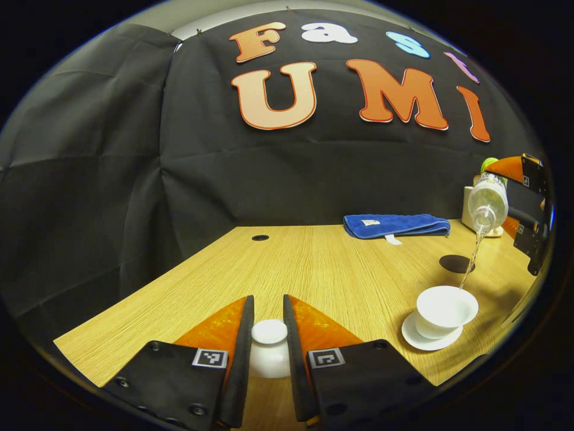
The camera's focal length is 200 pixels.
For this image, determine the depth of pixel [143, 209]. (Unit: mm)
492
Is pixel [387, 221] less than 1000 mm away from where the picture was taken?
yes
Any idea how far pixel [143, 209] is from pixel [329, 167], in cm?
62.8
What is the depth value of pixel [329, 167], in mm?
603
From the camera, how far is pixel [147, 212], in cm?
51.3
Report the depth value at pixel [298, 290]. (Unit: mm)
303
